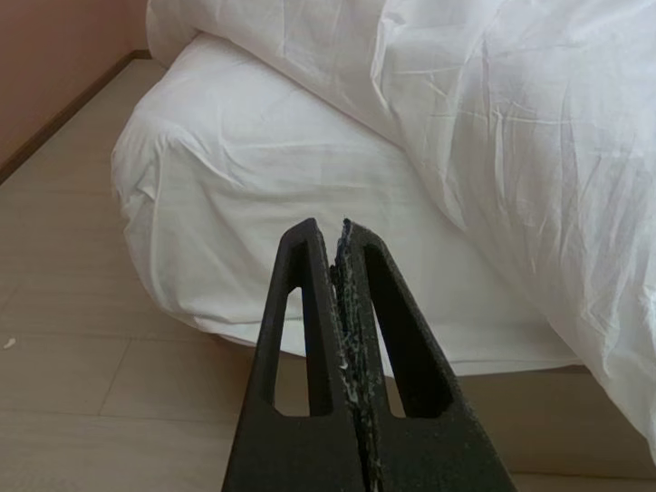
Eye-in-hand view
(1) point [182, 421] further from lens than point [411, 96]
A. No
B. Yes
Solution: B. Yes
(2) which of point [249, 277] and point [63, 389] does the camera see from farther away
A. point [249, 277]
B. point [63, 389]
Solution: B. point [63, 389]
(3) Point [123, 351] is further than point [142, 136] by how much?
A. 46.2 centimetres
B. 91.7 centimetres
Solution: A. 46.2 centimetres
